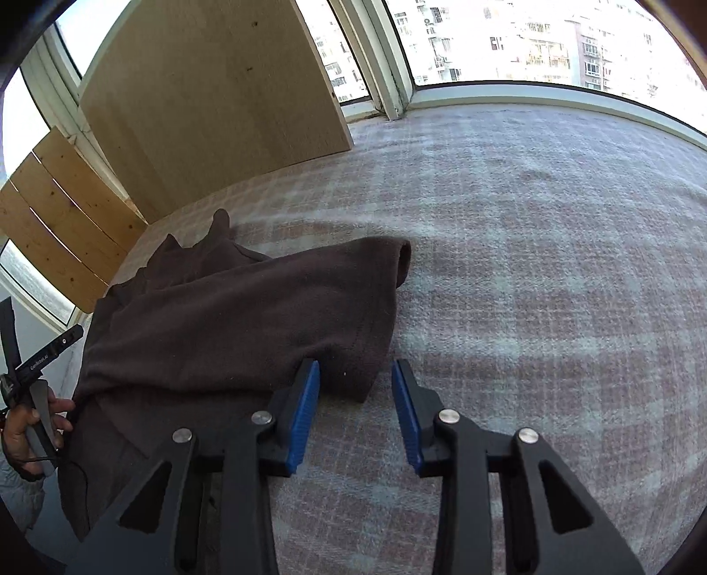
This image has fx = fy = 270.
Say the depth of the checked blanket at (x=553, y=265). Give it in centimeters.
Roughly 12.8 centimeters from the viewpoint.
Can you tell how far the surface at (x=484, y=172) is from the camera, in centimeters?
Its depth is about 19.7 centimeters.
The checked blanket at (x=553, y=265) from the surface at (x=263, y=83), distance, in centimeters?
Straight line: 36.0 centimeters.
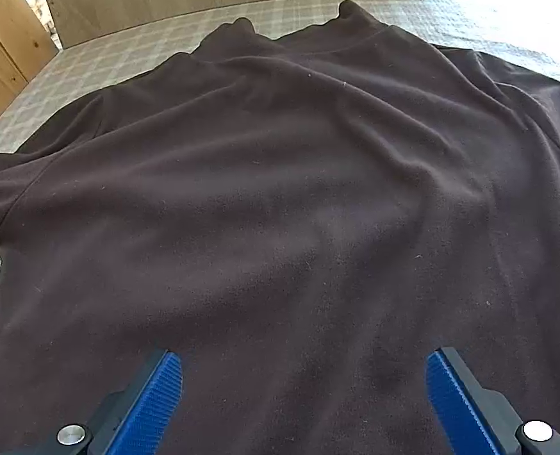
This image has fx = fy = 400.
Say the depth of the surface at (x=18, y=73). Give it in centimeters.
Roughly 45.8 centimeters from the viewpoint.
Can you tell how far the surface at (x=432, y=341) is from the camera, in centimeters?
Its depth is about 17.2 centimeters.
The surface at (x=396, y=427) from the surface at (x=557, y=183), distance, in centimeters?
Straight line: 18.2 centimeters.
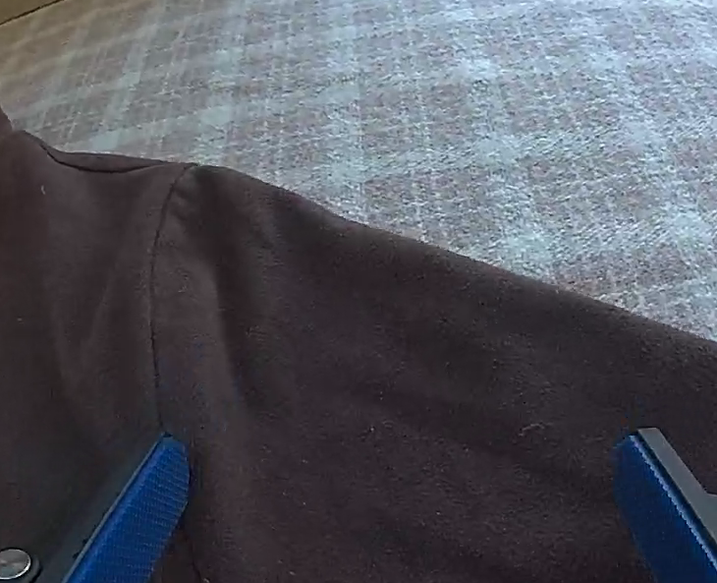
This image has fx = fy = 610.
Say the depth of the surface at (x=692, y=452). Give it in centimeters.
Roughly 11.6 centimeters from the viewpoint.
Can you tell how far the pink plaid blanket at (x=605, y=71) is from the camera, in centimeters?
Its depth is about 19.4 centimeters.
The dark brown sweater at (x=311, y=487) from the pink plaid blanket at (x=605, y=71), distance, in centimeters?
Straight line: 17.1 centimeters.
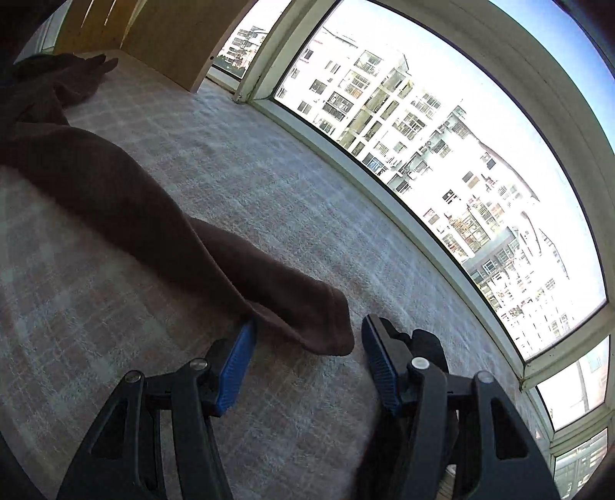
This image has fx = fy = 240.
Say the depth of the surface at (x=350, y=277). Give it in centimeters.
Roughly 23.5 centimeters from the viewpoint.
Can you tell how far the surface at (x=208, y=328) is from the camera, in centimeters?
Its depth is about 13.1 centimeters.
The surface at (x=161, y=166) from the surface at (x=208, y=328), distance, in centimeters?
Straight line: 16.1 centimeters.
